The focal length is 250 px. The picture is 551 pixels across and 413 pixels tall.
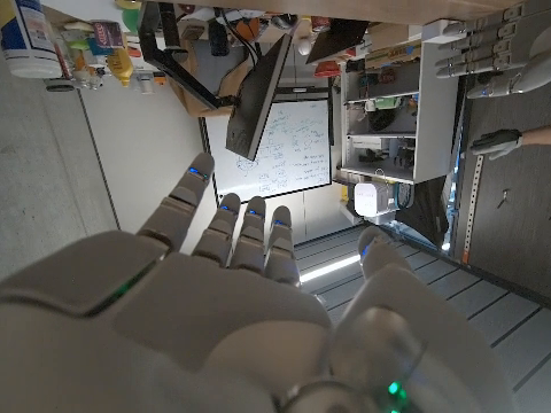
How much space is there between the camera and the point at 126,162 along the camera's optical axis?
222.9 centimetres

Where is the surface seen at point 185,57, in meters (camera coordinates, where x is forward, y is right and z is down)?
(1.593, -0.530, -0.821)

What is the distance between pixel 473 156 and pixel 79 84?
2722 millimetres

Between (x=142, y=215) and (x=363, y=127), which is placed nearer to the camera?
(x=142, y=215)

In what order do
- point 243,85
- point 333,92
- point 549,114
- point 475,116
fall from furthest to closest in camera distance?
point 333,92
point 475,116
point 549,114
point 243,85

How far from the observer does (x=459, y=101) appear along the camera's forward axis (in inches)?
80.21

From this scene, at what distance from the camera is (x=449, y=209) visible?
2.284m

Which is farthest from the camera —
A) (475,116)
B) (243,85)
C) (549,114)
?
(475,116)

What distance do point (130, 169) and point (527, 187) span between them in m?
3.139

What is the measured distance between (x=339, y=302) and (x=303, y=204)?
1.149 meters

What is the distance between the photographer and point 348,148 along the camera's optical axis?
8.722 ft

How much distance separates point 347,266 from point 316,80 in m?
1.638

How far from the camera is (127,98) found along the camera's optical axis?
2.161 m

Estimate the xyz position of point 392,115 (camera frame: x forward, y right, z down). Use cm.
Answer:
(245.9, 116.6, -83.8)

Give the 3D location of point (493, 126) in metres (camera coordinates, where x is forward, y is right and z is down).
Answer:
(1.856, 1.694, -0.574)

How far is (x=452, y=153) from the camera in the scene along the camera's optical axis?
2158 millimetres

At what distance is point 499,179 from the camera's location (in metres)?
1.908

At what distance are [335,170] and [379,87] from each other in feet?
2.903

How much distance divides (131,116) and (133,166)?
37.6 centimetres

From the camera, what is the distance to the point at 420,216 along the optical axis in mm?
2469

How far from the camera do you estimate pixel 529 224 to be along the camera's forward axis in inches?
69.45

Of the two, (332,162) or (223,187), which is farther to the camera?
(332,162)

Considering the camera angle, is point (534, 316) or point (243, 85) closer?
point (243, 85)
